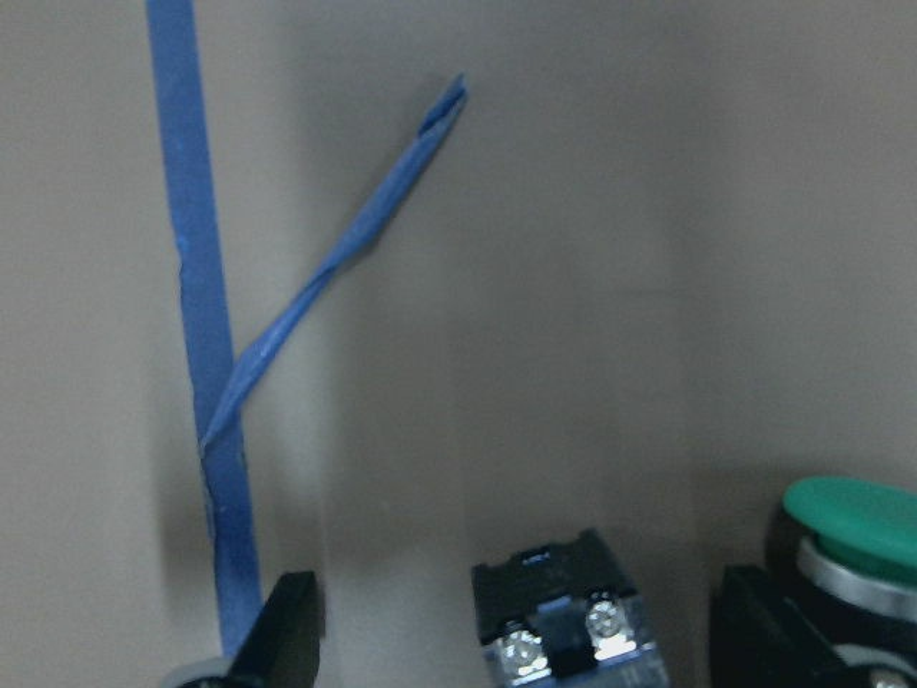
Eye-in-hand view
[request] Relative to the gripper's current aim, how far over and up or down is the green button located at (864, 522)? Use a full sentence.
[reply] Lining up the fingers on the green button located at (864, 522) means moving them 6.9 centimetres right and 2.5 centimetres up.
